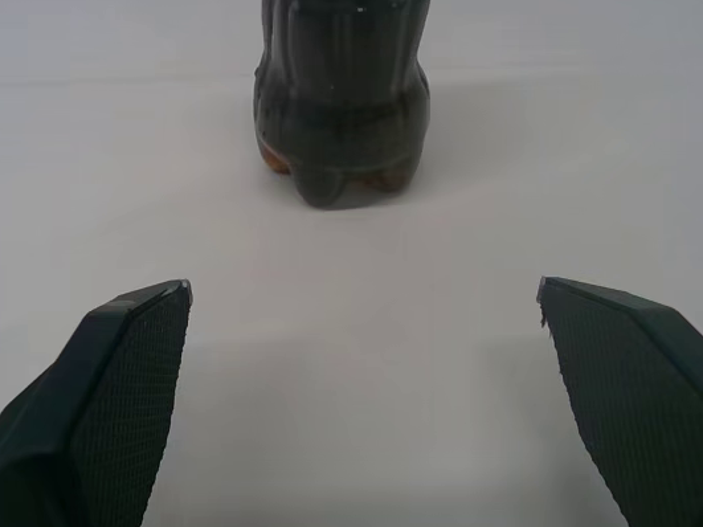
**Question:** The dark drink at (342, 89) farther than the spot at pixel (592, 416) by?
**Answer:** 2.6 inches

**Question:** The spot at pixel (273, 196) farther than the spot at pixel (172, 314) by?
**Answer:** 3.9 inches

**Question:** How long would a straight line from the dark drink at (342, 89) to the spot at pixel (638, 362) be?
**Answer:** 4.3 inches

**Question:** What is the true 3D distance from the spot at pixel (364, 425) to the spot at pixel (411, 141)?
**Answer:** 3.7 inches

